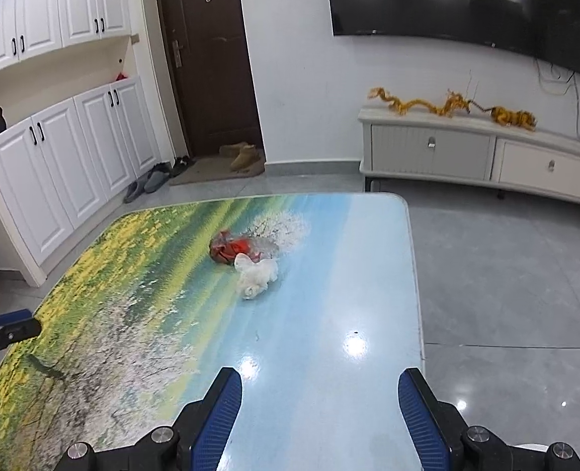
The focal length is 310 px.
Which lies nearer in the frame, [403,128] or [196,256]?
[196,256]

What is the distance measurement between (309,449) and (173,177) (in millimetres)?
2443

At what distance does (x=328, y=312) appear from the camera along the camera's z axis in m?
0.290

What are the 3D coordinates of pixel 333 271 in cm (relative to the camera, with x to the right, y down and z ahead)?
(4.8, 4.0, 34.0)

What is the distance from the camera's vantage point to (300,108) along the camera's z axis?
1.656 metres

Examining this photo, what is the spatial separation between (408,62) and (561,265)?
119.5cm

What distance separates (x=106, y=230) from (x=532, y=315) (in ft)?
3.935

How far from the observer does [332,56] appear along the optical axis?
1.432 meters

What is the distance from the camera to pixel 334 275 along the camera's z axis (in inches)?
13.19

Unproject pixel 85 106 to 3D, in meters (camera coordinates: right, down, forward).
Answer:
(-1.407, -0.961, 1.664)

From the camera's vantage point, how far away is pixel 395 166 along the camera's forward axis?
137.9 centimetres

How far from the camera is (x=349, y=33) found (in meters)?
1.279

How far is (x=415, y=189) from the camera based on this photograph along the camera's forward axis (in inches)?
60.02

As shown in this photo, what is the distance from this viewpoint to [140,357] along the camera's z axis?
0.277 m

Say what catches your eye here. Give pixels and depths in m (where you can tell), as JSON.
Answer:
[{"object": "table", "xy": [325, 297], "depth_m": 0.308}, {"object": "white TV console", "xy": [500, 156], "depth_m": 1.179}, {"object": "crumpled red wrapper", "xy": [232, 247], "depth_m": 0.370}, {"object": "large TV", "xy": [471, 5]}, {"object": "dark door", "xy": [209, 50], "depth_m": 2.127}]

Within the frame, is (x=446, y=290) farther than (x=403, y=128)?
No

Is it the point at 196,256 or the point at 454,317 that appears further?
the point at 454,317

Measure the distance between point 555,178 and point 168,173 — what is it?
2.609 meters
